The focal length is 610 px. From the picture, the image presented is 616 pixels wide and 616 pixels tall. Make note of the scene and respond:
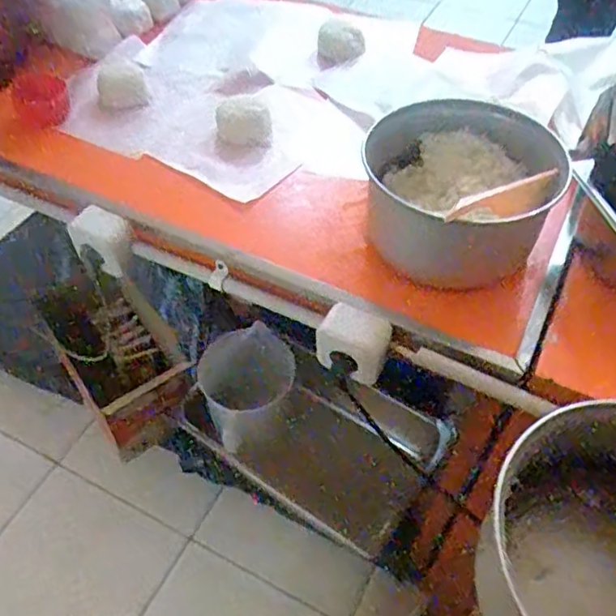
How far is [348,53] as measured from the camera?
3.629 feet

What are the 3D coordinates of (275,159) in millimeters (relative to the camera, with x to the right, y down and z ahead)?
(-51, -239, 981)

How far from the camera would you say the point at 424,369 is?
2.416ft

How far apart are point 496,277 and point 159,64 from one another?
74.4cm

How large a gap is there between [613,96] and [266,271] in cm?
52.9

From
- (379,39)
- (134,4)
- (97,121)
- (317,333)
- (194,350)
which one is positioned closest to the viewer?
(317,333)

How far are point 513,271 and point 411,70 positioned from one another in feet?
1.736

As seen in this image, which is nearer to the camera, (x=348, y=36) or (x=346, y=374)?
(x=346, y=374)

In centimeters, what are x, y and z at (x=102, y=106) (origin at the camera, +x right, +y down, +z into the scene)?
(-32.4, -31.8, 96.2)

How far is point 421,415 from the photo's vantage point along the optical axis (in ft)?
2.493

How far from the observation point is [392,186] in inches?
31.42

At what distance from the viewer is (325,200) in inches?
35.30

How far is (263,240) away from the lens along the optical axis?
0.915 metres

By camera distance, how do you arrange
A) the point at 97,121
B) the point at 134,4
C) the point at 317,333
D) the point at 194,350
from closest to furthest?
1. the point at 317,333
2. the point at 194,350
3. the point at 97,121
4. the point at 134,4

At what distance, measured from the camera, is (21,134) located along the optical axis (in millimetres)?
700

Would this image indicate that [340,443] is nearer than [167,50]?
Yes

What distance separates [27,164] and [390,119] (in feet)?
1.529

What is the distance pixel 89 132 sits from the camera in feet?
3.270

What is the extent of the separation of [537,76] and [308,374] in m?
0.658

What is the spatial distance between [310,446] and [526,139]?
47.5 cm

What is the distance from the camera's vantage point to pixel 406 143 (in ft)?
2.561

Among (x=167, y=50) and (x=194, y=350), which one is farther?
(x=167, y=50)

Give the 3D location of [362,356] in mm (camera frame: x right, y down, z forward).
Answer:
(67, 59, 746)
